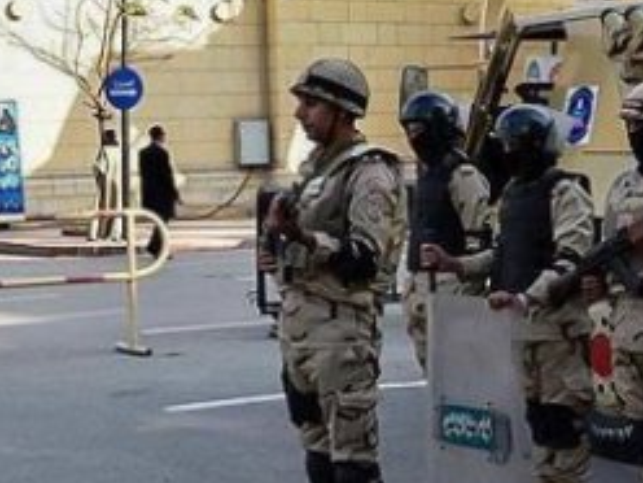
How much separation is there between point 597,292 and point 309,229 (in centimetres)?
123

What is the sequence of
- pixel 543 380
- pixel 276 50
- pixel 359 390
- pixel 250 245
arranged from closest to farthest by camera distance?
pixel 359 390 → pixel 543 380 → pixel 250 245 → pixel 276 50

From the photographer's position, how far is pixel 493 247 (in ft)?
22.5

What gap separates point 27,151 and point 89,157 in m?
1.08

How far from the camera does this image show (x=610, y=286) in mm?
6242

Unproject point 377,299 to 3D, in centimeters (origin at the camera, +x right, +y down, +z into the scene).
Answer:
(18, 18, 553)

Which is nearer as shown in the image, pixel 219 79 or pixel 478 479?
pixel 478 479

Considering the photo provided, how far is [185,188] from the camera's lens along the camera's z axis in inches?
1226

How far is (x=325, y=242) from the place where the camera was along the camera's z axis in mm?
5280

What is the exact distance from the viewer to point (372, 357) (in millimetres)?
5444

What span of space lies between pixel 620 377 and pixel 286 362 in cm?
125

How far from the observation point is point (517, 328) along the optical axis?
6.17 meters

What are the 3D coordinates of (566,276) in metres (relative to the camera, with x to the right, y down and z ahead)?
(0.85, 0.12, 6.05)

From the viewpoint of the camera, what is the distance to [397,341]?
12686 millimetres

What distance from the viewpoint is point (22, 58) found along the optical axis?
2984 cm

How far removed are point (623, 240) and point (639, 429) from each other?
0.68 metres

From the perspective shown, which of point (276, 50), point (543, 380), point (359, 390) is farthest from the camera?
point (276, 50)

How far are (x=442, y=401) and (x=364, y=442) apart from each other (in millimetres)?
1111

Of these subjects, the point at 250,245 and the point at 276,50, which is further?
the point at 276,50

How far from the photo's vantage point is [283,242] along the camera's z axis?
17.8 feet

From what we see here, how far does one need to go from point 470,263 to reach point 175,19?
2471 centimetres

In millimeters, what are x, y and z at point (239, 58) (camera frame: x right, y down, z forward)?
(-1444, -3264, 31695)

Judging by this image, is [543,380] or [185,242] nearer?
[543,380]
